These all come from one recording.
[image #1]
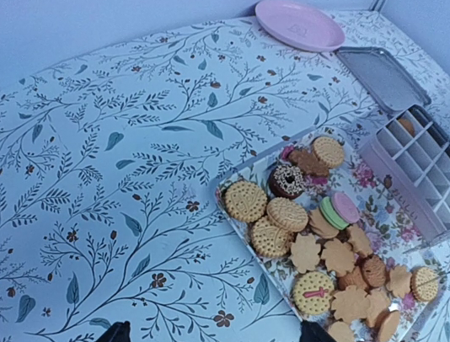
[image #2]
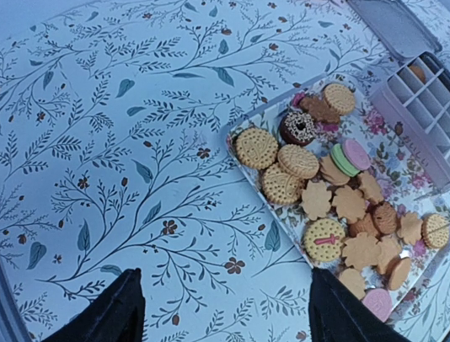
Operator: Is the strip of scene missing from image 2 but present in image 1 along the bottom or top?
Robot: Top.
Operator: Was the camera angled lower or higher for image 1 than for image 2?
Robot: Higher.
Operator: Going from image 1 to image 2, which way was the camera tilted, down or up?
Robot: Down.
